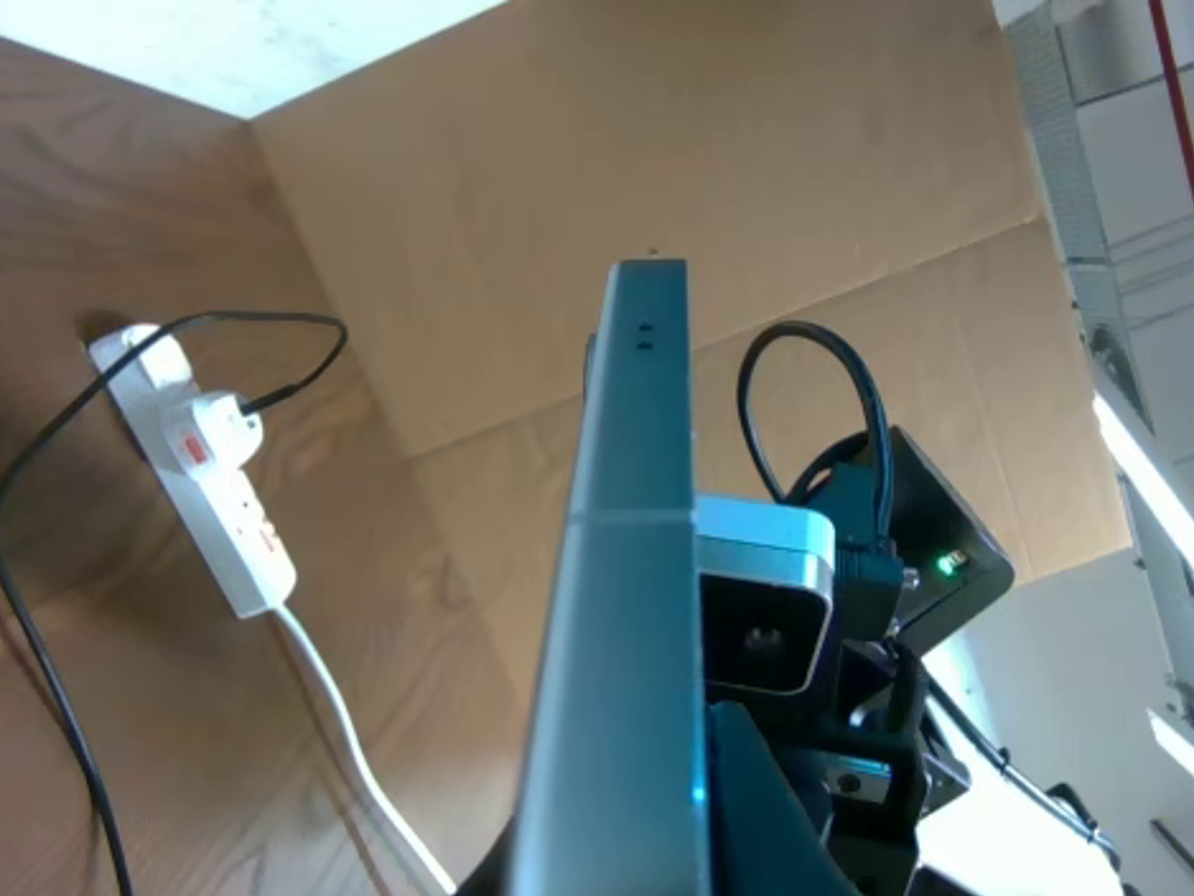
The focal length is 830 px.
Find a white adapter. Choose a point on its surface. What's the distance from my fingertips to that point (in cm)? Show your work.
Where the fingertips would meet: at (642, 752), depth ≈ 9.5 cm
White adapter: at (194, 431), depth ≈ 51.3 cm
Forward = object depth - fingertip depth = 51.3 - 9.5 = 41.8 cm
Right of the fingertips ≈ -28.4 cm
Down from the fingertips ≈ -5.1 cm
Straight-line distance = √(forward² + right² + down²) = √(41.8² + (-28.4)² + (-5.1)²) = 50.8 cm
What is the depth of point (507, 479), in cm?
99.0
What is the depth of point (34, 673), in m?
0.396
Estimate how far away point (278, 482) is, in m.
0.688
